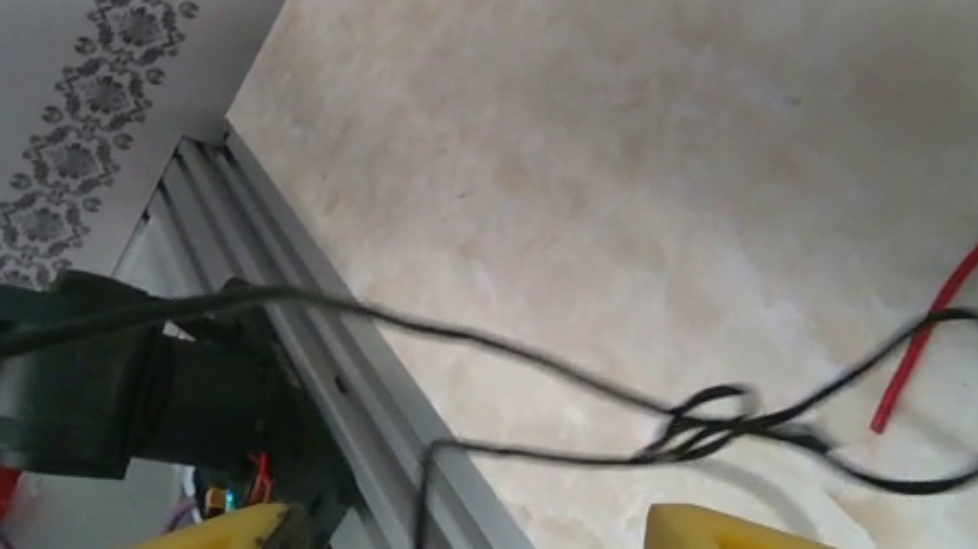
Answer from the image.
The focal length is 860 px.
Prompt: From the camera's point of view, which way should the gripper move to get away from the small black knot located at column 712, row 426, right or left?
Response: left

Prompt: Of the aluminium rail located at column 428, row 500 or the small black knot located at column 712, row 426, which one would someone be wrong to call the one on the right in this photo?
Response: the aluminium rail

